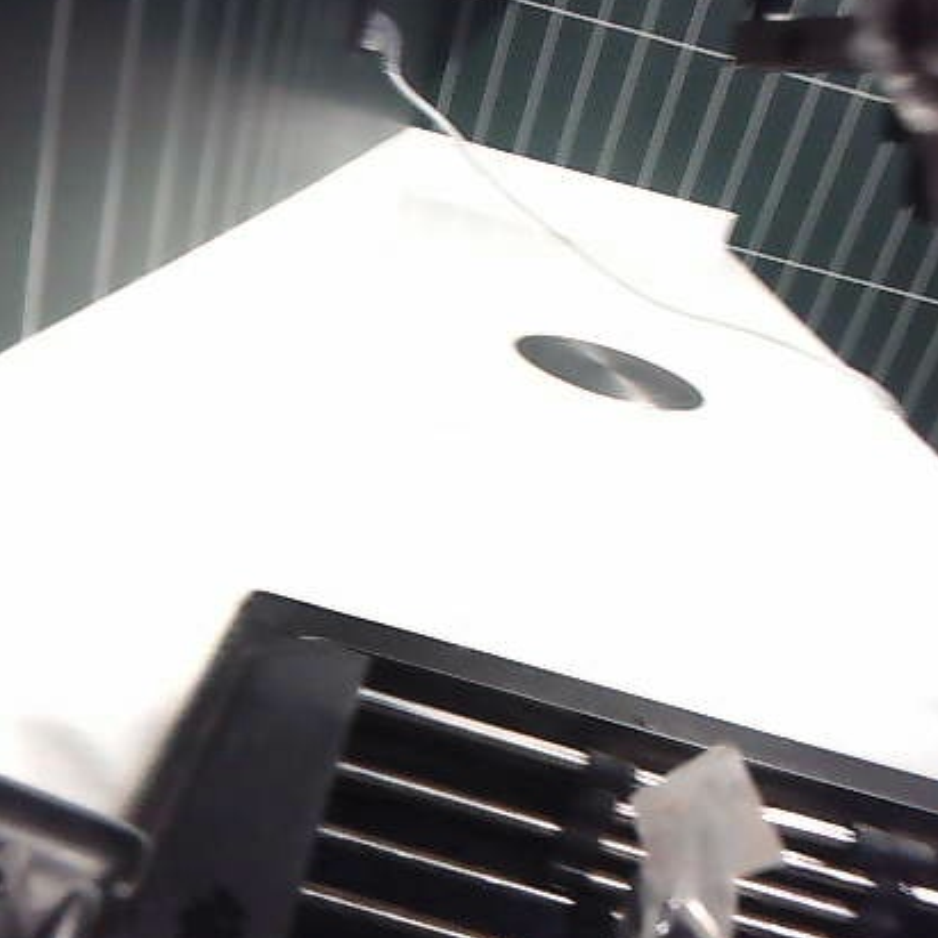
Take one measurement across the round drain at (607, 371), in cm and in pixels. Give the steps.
Physical span ≈ 16.1 cm
Edge pixels: (516, 345), (702, 399)
Span in pixels = sqrt((702 - 516)^2 + (399 - 345)^2) = 194 px
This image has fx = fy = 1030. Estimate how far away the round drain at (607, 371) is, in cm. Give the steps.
Depth = focal length * physical span / span in pixels = 1030 * 16.1 / 194 = 85.5 cm
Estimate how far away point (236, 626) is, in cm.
37.7
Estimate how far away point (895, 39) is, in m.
0.129
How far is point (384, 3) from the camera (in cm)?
110.3
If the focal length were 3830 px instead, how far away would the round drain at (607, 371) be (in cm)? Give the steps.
Depth = focal length * physical span / span in pixels = 3830 * 16.1 / 194 = 317.9 cm
